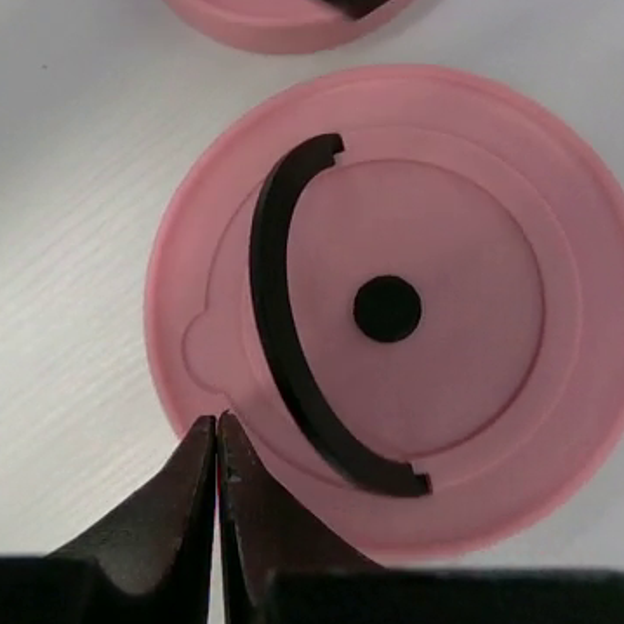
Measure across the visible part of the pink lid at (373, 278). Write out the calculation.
Actual size ≈ 11.8 cm
Edge pixels: (197, 164), (619, 437)
Size in pixels = √((619 - 197)² + (437 - 164)²) = 503 px
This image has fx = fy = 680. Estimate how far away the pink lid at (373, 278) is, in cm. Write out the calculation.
Depth = focal length · actual size / size in pixels = 680 · 11.8 / 503 = 16.0 cm
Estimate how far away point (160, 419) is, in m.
0.24
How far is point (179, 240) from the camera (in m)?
0.17
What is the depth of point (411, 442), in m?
0.16
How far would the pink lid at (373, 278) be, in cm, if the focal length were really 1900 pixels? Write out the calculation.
Depth = focal length · actual size / size in pixels = 1900 · 11.8 / 503 = 44.6 cm
